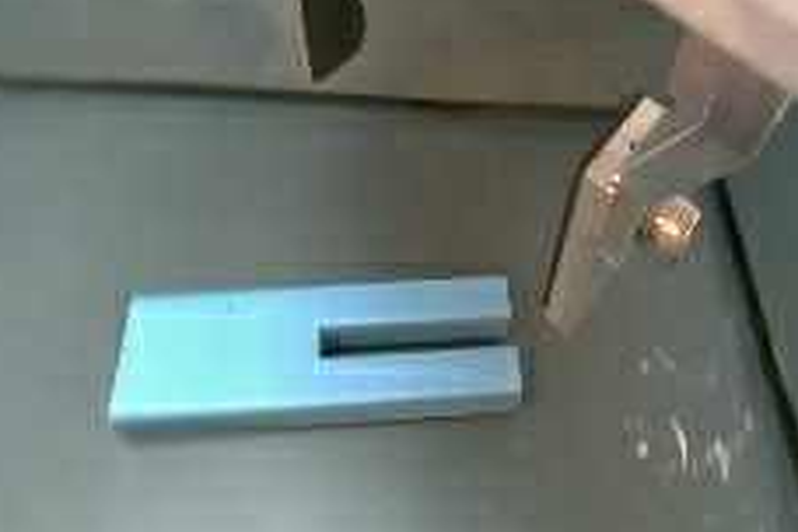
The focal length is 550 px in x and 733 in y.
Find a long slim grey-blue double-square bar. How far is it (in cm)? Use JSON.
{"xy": [397, 351], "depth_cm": 22.2}
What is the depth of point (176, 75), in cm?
28.1
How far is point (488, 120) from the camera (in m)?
0.284
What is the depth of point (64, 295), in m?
0.233
